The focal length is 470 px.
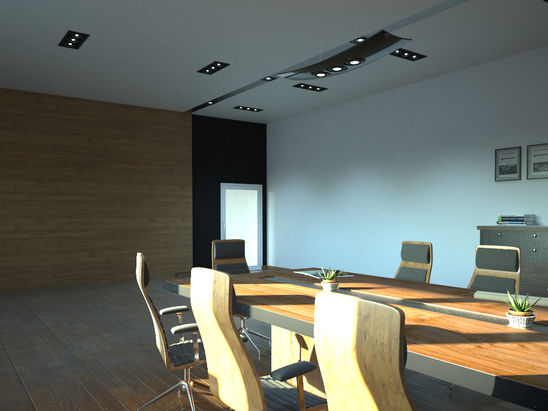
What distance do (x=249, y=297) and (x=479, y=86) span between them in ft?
19.2

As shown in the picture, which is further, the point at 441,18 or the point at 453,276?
the point at 453,276

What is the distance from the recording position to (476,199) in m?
7.43

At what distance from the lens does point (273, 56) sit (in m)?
6.97

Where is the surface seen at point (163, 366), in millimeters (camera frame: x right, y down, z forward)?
(-1016, 1276, 4357)

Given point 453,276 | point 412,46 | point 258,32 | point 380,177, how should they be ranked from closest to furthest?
point 258,32 → point 412,46 → point 453,276 → point 380,177

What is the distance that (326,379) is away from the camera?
1.71 m

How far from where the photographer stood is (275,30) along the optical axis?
5.97m

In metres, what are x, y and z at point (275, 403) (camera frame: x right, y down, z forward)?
(0.01, 0.91, 2.46)

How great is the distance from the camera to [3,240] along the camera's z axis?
8.68 meters

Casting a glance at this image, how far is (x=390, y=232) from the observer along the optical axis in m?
8.85

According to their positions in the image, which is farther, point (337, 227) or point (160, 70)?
point (337, 227)

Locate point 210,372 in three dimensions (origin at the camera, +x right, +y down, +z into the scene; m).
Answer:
(-0.35, 0.79, 2.59)

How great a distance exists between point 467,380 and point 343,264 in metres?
8.08

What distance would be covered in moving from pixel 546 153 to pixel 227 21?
4.64 meters

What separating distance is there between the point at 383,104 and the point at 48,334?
22.3ft

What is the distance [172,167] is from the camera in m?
10.6

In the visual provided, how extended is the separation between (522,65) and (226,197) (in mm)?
6852

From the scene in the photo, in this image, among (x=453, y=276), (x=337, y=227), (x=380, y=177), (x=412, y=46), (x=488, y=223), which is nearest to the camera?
(x=412, y=46)

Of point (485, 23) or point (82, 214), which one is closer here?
point (485, 23)

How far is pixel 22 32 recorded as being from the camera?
6017 mm

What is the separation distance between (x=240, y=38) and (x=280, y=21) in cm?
78

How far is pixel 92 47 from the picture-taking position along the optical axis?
658 centimetres
